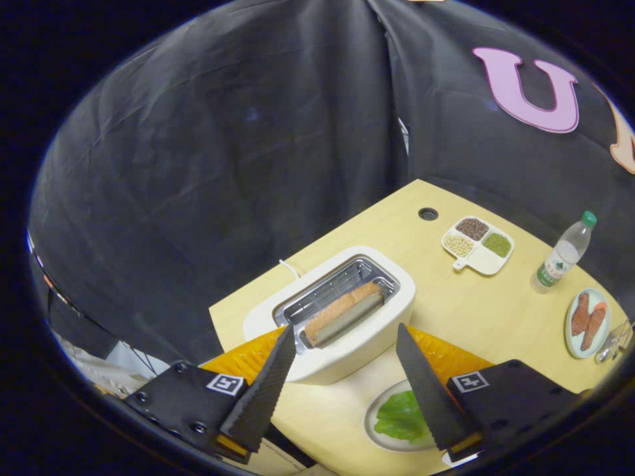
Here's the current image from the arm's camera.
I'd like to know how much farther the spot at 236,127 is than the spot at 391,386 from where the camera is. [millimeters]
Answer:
Approximately 254 mm.
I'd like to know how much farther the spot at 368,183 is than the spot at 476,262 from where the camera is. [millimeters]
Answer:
Approximately 381 mm.
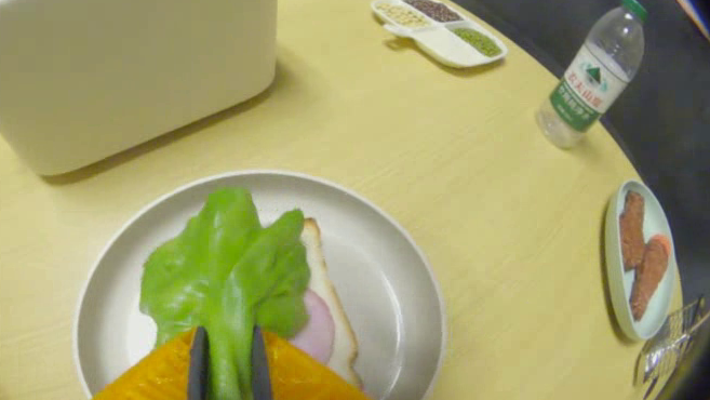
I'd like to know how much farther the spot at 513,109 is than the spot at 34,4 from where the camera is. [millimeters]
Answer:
Approximately 283 mm.
